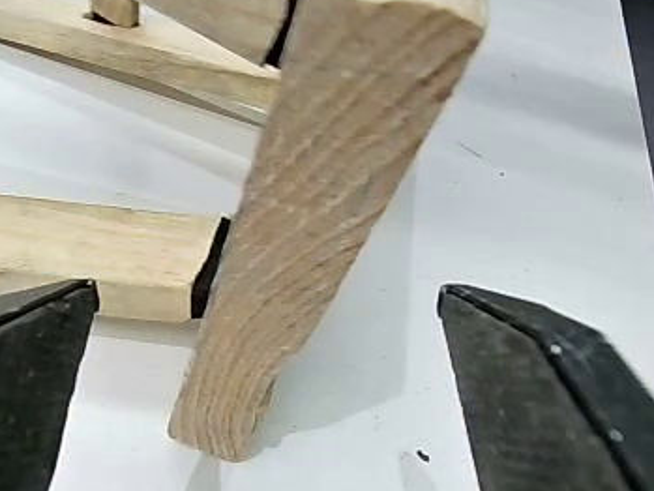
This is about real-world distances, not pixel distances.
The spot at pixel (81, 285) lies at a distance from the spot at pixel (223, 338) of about 4.1 cm.
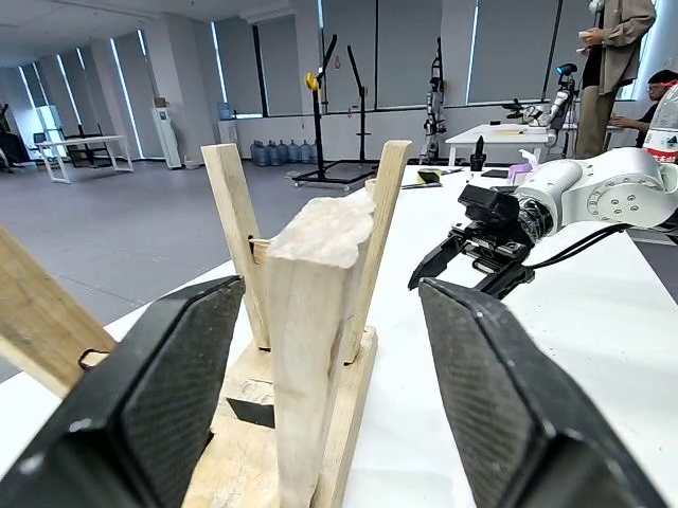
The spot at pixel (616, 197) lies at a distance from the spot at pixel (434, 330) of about 32.9 cm.
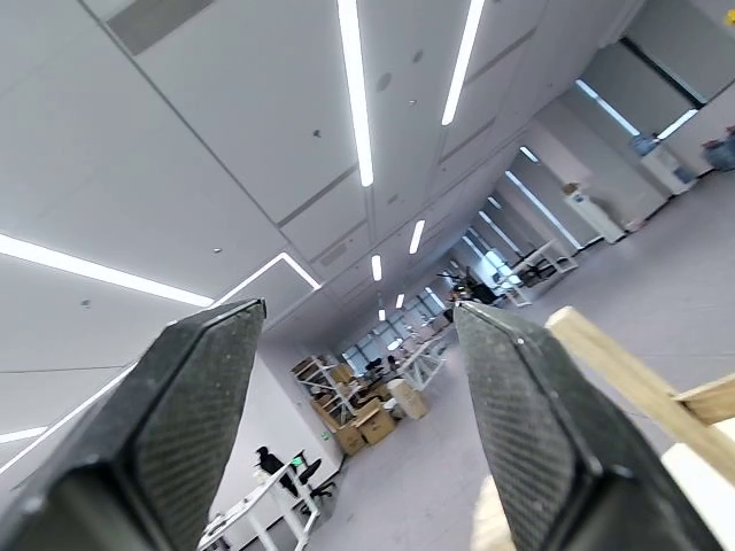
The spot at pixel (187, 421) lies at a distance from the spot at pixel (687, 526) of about 7.5 cm.
